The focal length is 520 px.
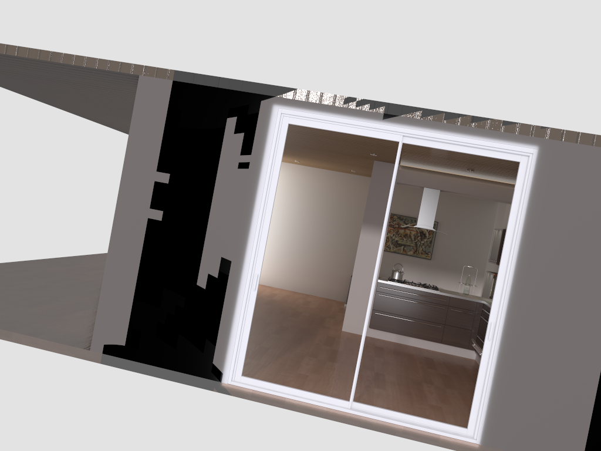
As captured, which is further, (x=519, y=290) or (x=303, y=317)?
(x=303, y=317)

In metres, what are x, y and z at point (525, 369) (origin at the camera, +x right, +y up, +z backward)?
(1.93, -1.24, -4.47)

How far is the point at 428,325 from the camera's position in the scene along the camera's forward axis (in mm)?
7869

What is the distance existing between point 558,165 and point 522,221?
1.82 feet

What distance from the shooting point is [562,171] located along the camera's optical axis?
4427 mm

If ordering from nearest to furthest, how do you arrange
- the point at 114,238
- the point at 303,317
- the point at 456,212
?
1. the point at 114,238
2. the point at 303,317
3. the point at 456,212

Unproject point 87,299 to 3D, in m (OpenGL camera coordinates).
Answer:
(-2.90, -1.00, -7.09)

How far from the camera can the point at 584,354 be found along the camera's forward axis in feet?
14.4

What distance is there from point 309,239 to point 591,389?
23.8ft

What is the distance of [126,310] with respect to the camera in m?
4.99

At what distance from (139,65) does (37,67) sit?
1.45m

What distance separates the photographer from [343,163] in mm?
9333

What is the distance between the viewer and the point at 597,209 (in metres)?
4.39

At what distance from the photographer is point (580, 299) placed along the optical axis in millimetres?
4404

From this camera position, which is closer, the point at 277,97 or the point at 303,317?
the point at 277,97

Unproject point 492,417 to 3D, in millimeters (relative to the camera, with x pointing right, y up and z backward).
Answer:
(1658, -1663, -4503)

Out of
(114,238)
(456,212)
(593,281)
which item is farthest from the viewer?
(456,212)

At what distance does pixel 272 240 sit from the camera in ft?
37.1

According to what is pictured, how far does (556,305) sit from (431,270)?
6.41 meters

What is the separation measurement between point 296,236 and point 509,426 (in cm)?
716

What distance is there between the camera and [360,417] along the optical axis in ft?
15.3

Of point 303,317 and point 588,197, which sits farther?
point 303,317

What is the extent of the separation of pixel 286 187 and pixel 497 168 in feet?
17.9
